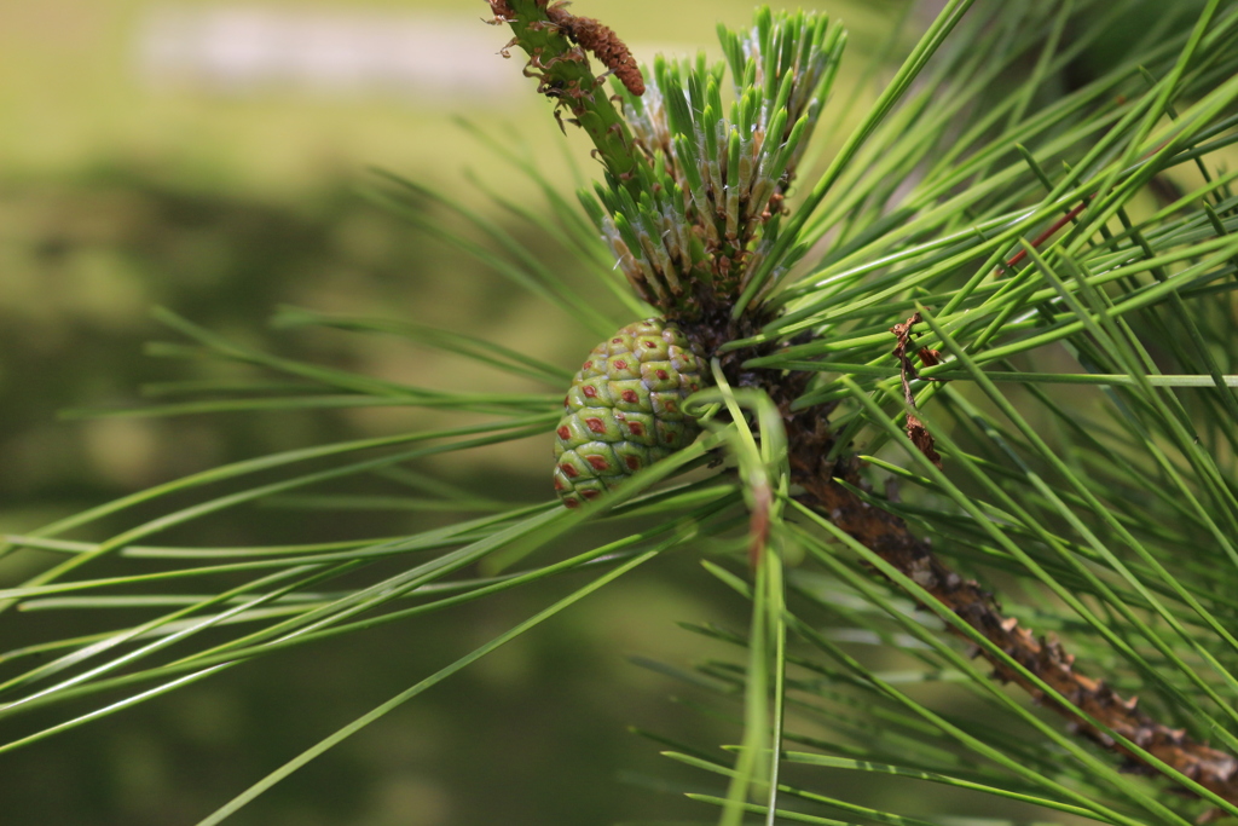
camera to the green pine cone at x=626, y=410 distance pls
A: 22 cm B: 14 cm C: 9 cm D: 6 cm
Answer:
A: 22 cm
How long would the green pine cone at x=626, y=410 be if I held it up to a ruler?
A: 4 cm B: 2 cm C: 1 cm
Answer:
A: 4 cm
